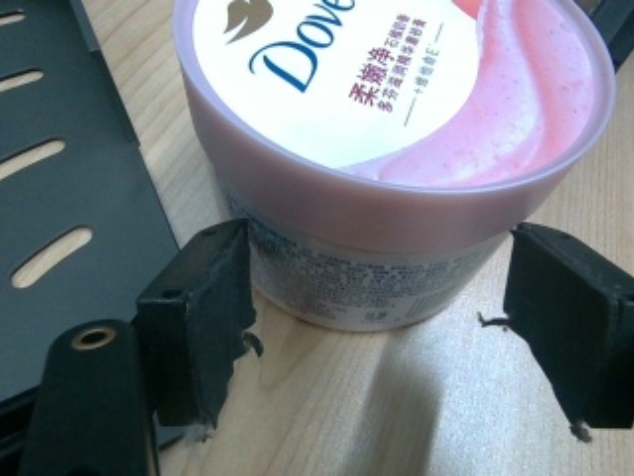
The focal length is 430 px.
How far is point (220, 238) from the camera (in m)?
0.09
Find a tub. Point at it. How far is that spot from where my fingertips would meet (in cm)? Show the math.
Where the fingertips would meet: at (380, 263), depth ~ 11.2 cm
Tub: at (387, 119), depth ~ 6.9 cm
Forward = object depth - fingertip depth = 6.9 - 11.2 = -4.3 cm
Right of the fingertips ~ -0.3 cm
Down from the fingertips ~ -2.6 cm
Distance = sqrt(forward**2 + right**2 + down**2) = sqrt((-4.3)**2 + (-0.3)**2 + (-2.6)**2) = 5.0 cm
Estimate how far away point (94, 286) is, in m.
0.12
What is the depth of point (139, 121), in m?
0.16
